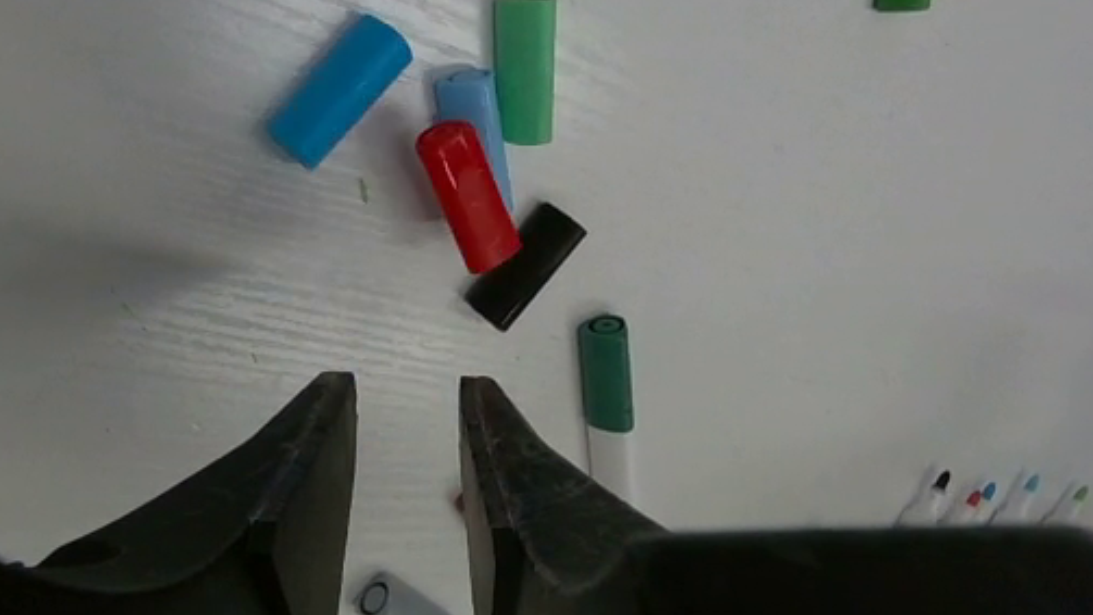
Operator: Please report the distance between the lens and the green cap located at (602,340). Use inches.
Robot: 8.4 inches.
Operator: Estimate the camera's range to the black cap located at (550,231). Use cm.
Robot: 19.4 centimeters.
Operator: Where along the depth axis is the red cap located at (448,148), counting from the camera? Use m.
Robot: 0.169 meters.
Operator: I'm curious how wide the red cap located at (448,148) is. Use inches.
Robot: 0.5 inches.
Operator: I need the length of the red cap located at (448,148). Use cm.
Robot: 3.1 centimeters.
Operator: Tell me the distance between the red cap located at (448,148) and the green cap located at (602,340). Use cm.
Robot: 7.2 centimeters.
